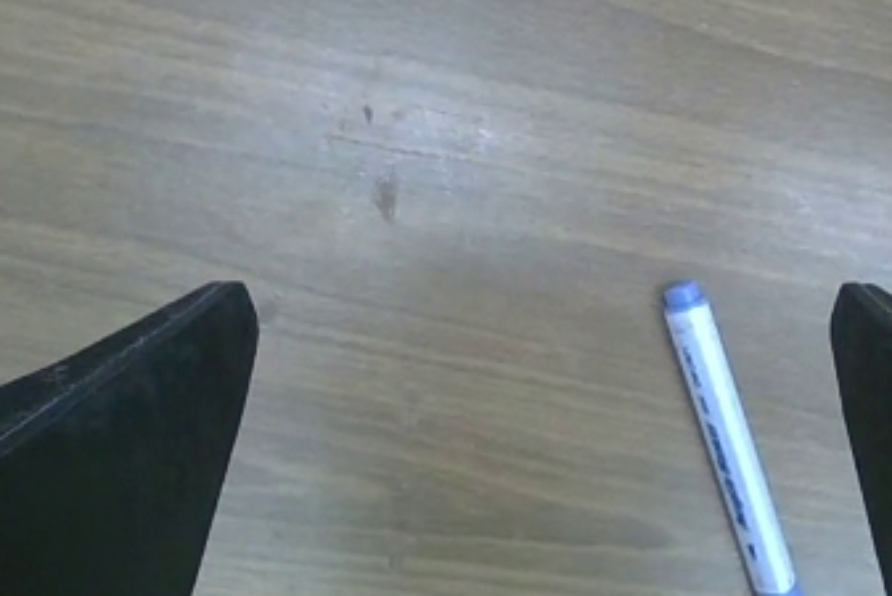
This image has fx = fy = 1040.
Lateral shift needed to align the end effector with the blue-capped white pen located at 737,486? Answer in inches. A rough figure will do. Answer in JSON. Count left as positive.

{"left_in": -2}

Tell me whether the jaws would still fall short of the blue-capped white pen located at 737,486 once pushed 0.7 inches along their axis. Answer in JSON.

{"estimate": true}

